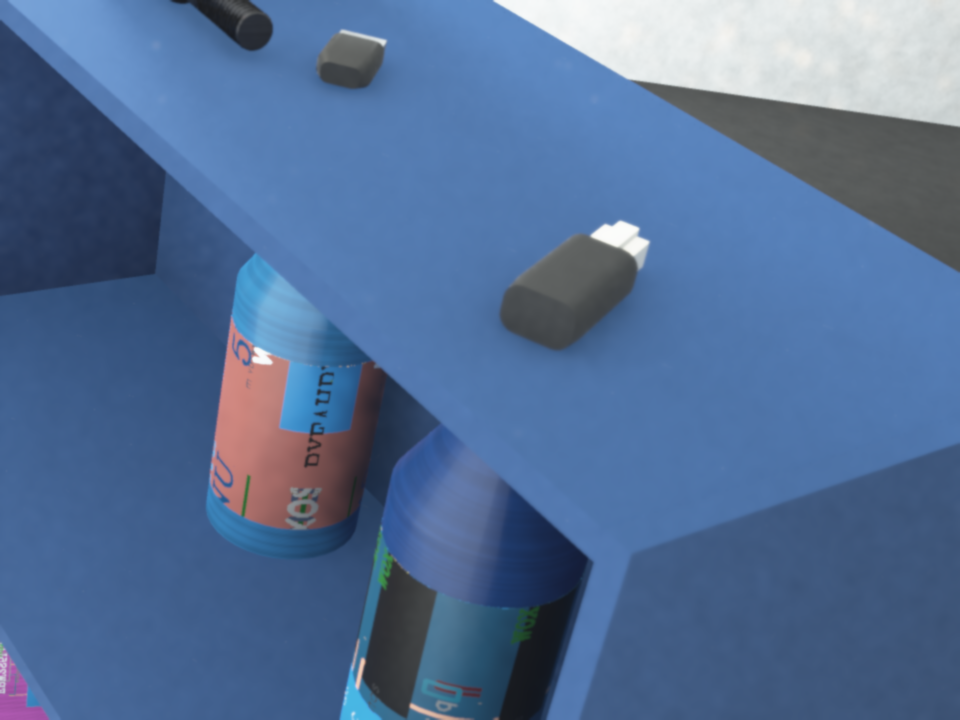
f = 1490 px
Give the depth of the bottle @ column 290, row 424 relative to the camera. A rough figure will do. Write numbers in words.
Fifty-six centimetres.
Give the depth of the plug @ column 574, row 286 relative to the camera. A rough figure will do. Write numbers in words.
Thirty-two centimetres.
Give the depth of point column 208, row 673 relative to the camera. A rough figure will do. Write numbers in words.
Fifty-three centimetres.
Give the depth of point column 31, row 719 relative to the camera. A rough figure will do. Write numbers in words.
Seventy centimetres.
